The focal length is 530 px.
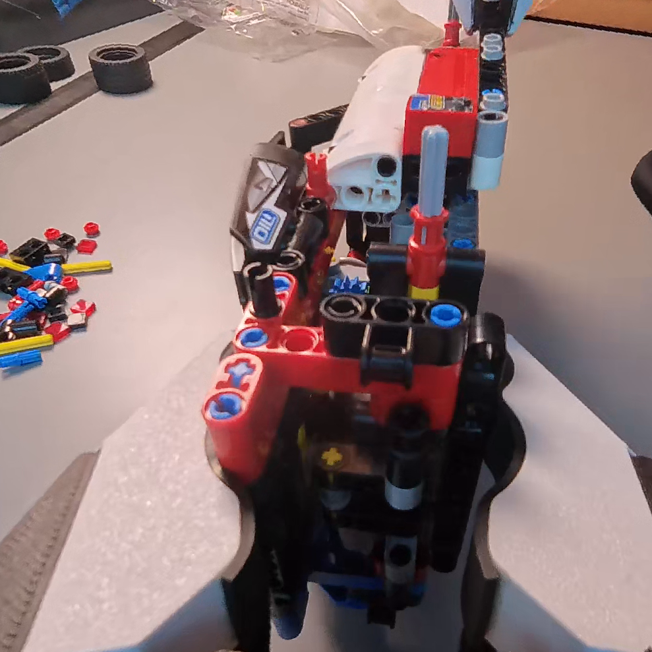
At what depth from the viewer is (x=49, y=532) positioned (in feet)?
0.25

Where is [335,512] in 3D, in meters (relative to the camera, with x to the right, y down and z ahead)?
(0.003, 0.040, 0.108)

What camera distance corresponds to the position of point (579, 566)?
6.6 centimetres

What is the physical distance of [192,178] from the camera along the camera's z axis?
1.187 ft

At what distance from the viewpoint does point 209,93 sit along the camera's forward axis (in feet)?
1.51

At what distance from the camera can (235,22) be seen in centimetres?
54.1

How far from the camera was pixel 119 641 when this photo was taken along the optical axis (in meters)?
0.06

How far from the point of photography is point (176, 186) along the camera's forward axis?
1.160 feet

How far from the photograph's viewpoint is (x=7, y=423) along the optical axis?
0.22 metres

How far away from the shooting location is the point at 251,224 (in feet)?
0.38

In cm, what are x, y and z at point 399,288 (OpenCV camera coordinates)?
(1.6, -0.7, 11.4)

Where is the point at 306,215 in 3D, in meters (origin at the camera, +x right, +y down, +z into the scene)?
(-0.003, -0.024, 0.125)
